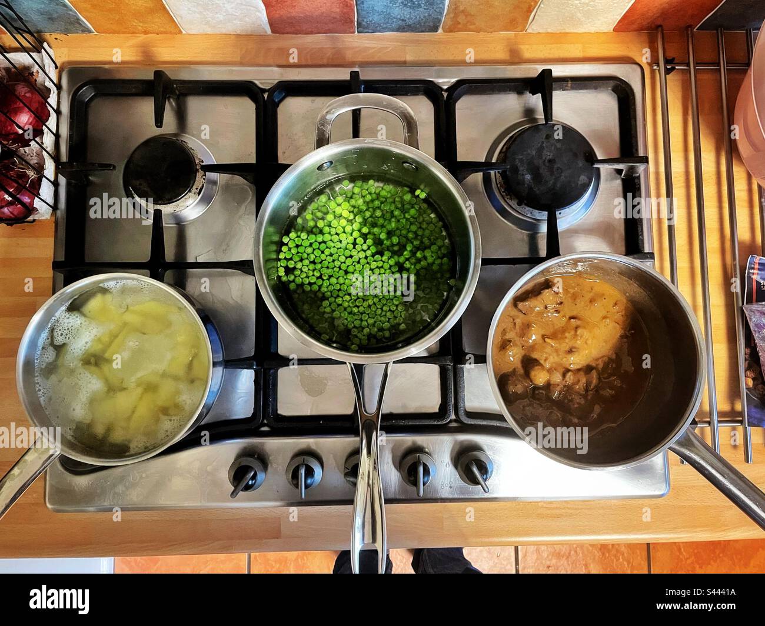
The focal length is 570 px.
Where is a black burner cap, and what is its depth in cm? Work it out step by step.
Position in the image: (548, 166)
Endpoints: (500, 175), (594, 158)
Size in pixels = √((594 − 500)² + (175 − 158)²) = 96 px
Actual size ≈ 8.9 cm
Distance = focal length × actual size / size in pixels = 570 × 8.9 / 96 = 52.8 cm
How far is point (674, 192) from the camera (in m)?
0.59
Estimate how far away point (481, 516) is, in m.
0.58
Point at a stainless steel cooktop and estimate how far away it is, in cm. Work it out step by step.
Position in the image: (280, 366)
Endpoints: (55, 284), (647, 256)
Size in pixels = √((647 − 55)² + (284 − 256)²) = 593 px
Actual size ≈ 58.1 cm
Distance = focal length × actual size / size in pixels = 570 × 58.1 / 593 = 55.8 cm
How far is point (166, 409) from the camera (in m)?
0.50
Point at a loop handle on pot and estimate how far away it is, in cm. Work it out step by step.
Position in the image: (368, 465)
Endpoints: (369, 364), (377, 570)
Size in pixels = √((377 − 369)² + (570 − 364)²) = 206 px
Actual size ≈ 16.7 cm
Distance = focal length × actual size / size in pixels = 570 × 16.7 / 206 = 46.2 cm
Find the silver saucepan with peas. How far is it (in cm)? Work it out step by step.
Position in the image: (366, 269)
Endpoints: (366, 93), (381, 572)
Size in pixels = √((381 − 366)² + (572 − 93)²) = 479 px
Actual size ≈ 43.6 cm
Distance = focal length × actual size / size in pixels = 570 × 43.6 / 479 = 51.9 cm
